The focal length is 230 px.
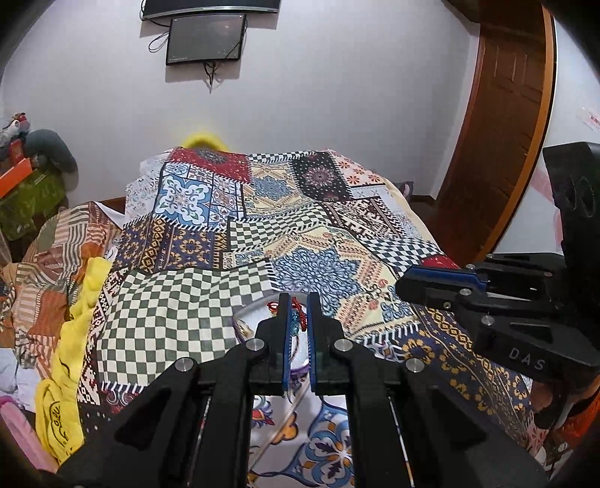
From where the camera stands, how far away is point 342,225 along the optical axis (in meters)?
0.468

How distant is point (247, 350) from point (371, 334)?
199mm

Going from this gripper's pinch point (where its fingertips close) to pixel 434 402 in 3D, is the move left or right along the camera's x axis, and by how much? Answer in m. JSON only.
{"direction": "right", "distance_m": 0.040}

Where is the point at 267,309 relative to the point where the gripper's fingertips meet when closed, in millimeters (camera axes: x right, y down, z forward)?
(-39, 45, 132)

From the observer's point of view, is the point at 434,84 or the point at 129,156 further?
the point at 434,84

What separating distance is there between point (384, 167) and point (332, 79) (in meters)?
0.833

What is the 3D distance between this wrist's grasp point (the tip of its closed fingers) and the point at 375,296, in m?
0.187

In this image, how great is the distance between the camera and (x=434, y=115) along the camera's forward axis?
149.0 centimetres

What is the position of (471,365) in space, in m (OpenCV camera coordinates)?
(0.201, 0.146, 0.186)

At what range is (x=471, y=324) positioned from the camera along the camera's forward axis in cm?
8.3

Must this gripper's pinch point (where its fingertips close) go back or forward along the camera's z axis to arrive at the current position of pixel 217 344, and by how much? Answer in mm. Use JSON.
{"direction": "forward", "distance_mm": 113}

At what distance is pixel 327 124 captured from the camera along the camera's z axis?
1352mm

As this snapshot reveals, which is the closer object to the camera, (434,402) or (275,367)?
(434,402)

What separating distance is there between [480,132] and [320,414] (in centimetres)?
220.3

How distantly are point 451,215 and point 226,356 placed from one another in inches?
89.25

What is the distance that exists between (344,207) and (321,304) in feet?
1.219

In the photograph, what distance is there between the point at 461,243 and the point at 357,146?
1.249 meters

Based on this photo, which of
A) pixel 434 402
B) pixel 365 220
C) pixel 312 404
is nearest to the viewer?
pixel 434 402

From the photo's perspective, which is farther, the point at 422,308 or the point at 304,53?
the point at 304,53

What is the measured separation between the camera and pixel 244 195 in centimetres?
57.6

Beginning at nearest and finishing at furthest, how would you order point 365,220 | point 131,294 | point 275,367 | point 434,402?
point 434,402 → point 275,367 → point 131,294 → point 365,220

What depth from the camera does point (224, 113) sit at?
111.2 centimetres

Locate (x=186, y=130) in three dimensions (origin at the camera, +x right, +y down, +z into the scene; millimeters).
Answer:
(-652, -635, 1095)

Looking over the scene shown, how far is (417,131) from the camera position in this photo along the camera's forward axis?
1.564 m

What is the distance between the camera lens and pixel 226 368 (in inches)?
2.60

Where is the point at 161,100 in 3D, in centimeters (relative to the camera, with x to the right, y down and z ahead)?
(-76.5, -77.9, 91.9)

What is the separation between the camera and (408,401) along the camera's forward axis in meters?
0.053
